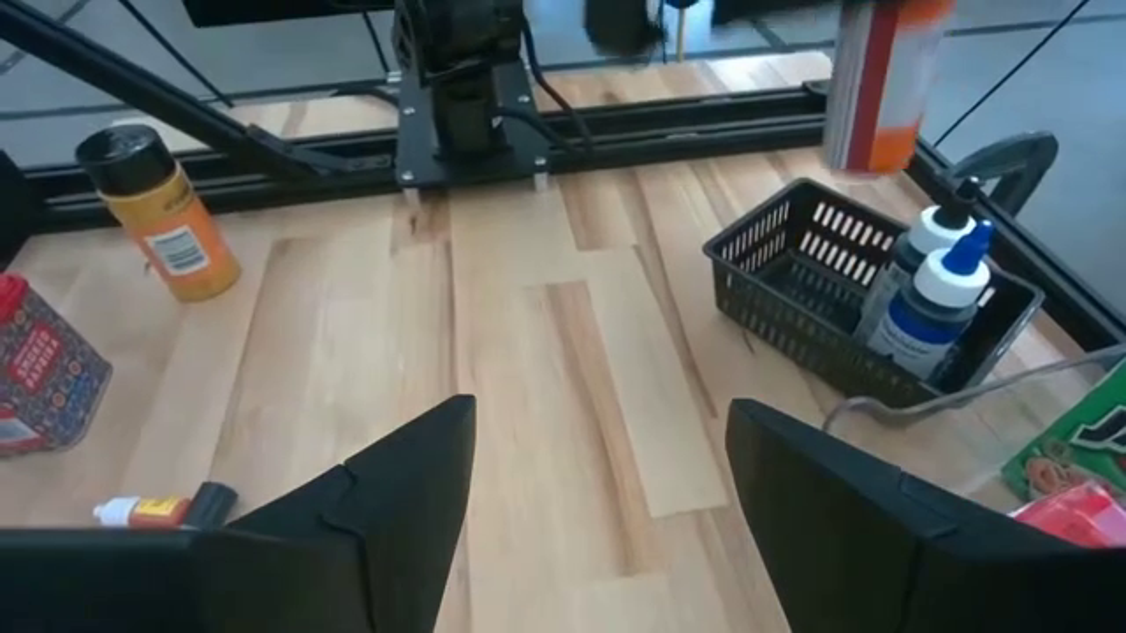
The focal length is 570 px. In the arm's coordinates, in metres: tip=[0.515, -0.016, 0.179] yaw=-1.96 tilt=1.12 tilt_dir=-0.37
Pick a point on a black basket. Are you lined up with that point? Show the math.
Black basket: pixel (799, 255)
Where the gripper would land if it went straight down: below the image
Offset right in the image ≈ 0.152 m
Offset up in the image ≈ 0.249 m
Image right, in the arm's axes = (cos(yaw), sin(yaw)) = (cos(-1.96), sin(-1.96)) = (-0.379, -0.925)
Image up, in the arm's axes = (-sin(yaw), cos(yaw)) = (0.925, -0.379)
Move = offset right · image right + offset up · image up = 0.152 · (-0.379, -0.925) + 0.249 · (0.925, -0.379) = (0.173, -0.235) m
Target = tip + move = (0.515, -0.016) + (0.173, -0.235) = (0.688, -0.251) m
Distance to move = √(0.173² + (-0.235)²) = 0.292 m
Lined up (within 0.02 m)? 0.292 ≥ 0.02, so no
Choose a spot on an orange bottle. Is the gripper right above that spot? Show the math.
Orange bottle: pixel (127, 160)
Where the gripper would land if it went straight down: below the image
Offset right in the image ≈ -0.264 m
Offset up in the image ≈ 0.229 m
Image right, in the arm's axes = (cos(yaw), sin(yaw)) = (cos(-1.96), sin(-1.96)) = (-0.379, -0.925)
Image up, in the arm's axes = (-sin(yaw), cos(yaw)) = (0.925, -0.379)
Move = offset right · image right + offset up · image up = -0.264 · (-0.379, -0.925) + 0.229 · (0.925, -0.379) = (0.312, 0.157) m
Target = tip + move = (0.515, -0.016) + (0.312, 0.157) = (0.827, 0.141) m
Distance to move = √(0.312² + 0.157²) = 0.349 m
Lined up (within 0.02 m)? 0.349 ≥ 0.02, so no
